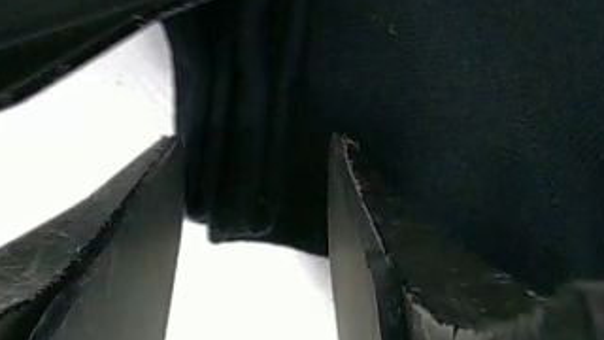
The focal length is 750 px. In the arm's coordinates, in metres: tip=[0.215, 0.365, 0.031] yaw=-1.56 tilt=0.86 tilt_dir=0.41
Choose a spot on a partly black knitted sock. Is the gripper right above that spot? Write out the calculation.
Partly black knitted sock: pixel (580, 16)
Going straight down, the gripper lands at: (275, 149)
Offset right in the picture ≈ 0.059 m
Offset up in the picture ≈ 0.029 m
Picture right, in the arm's axes = (cos(yaw), sin(yaw)) = (cos(-1.56), sin(-1.56)) = (0.011, -1.000)
Picture up, in the arm's axes = (-sin(yaw), cos(yaw)) = (1.000, 0.011)
Move = offset right * picture right + offset up * picture up = 0.059 * (0.011, -1.000) + 0.029 * (1.000, 0.011) = (0.030, -0.059) m
Target = tip + move = (0.215, 0.365) + (0.030, -0.059) = (0.245, 0.306) m
Distance to move = sqrt(0.030^2 + (-0.059)^2) = 0.066 m
Lined up (within 0.02 m)? 0.066 >= 0.02, so no
